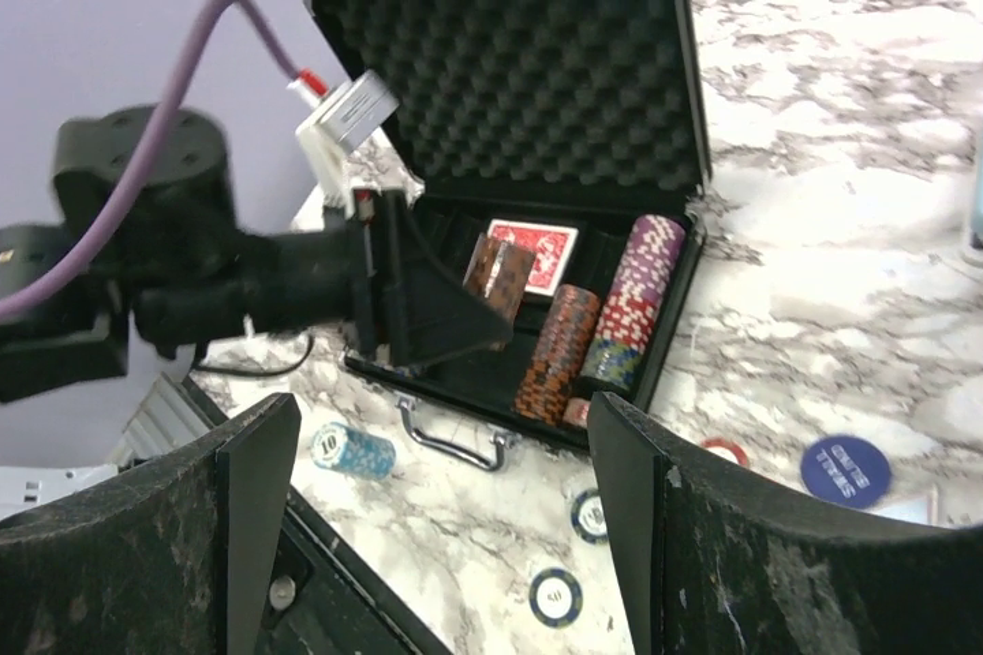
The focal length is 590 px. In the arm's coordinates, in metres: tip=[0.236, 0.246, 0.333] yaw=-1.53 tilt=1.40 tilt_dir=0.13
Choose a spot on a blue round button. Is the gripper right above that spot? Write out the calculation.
Blue round button: at (847, 474)
Where the gripper would land: (689, 561)
Offset right in the image: about 0.105 m
Offset up in the image: about 0.042 m
Image right, in the arm's axes = (cos(yaw), sin(yaw)) = (cos(-1.53), sin(-1.53)) = (0.041, -0.999)
Image up, in the arm's axes = (-sin(yaw), cos(yaw)) = (0.999, 0.041)
Move = offset right * image right + offset up * image up = 0.105 * (0.041, -0.999) + 0.042 * (0.999, 0.041) = (0.046, -0.103) m
Target = tip + move = (0.236, 0.246) + (0.046, -0.103) = (0.282, 0.143) m
Length of the move = sqrt(0.046^2 + (-0.103)^2) = 0.113 m
Lined up (within 0.02 m)? 0.113 >= 0.02, so no
